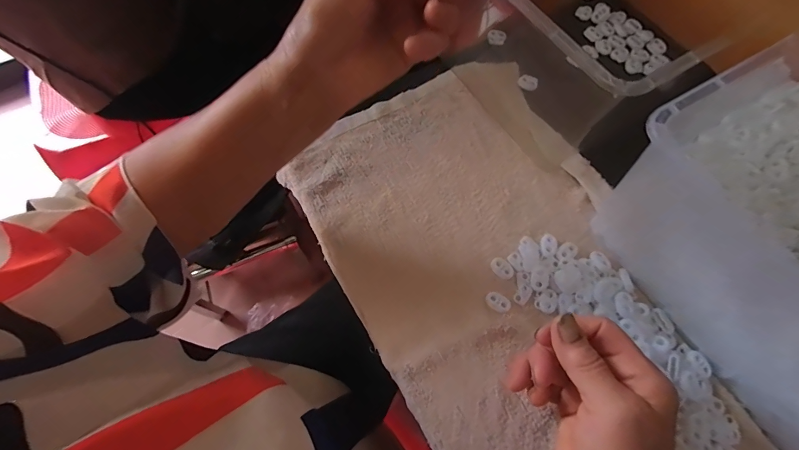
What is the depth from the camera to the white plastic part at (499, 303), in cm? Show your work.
Edges: (486, 295), (509, 309)
Actual size across the view ≈ 2.4 cm
Size in pixels = √((509 - 486)² + (309 - 295)²) = 27 px
Focal length ≈ 370 px
Depth = focal length × actual size / size in pixels = 370 × 2.4 / 27 = 32.9 cm
